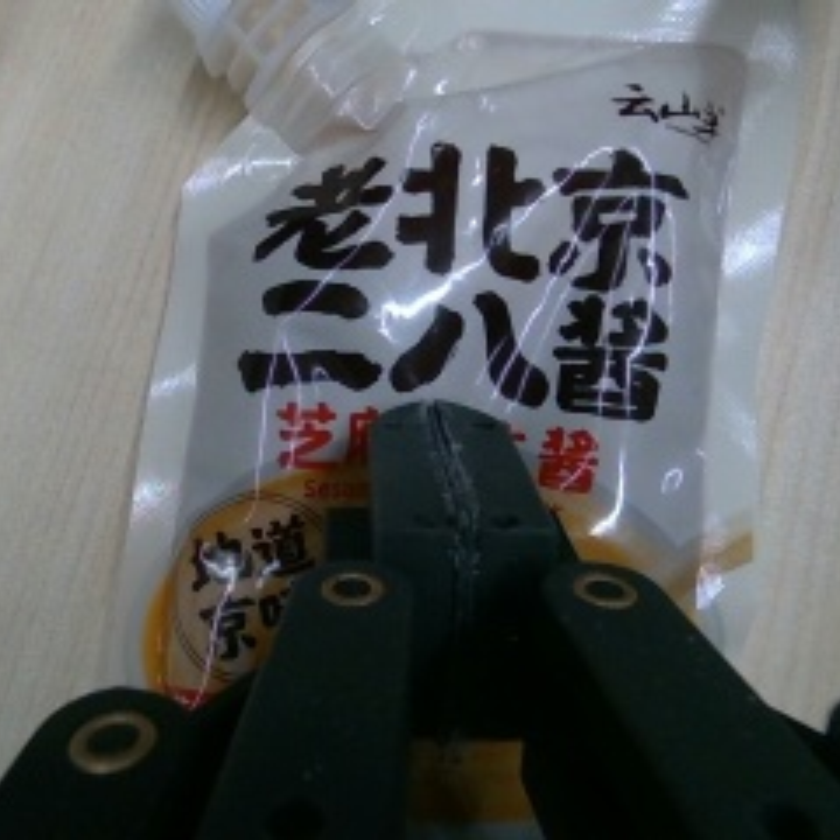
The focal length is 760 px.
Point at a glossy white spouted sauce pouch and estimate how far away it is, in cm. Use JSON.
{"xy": [495, 253], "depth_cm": 10.2}
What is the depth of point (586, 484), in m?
0.09
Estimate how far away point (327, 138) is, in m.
0.12
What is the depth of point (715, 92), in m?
0.12
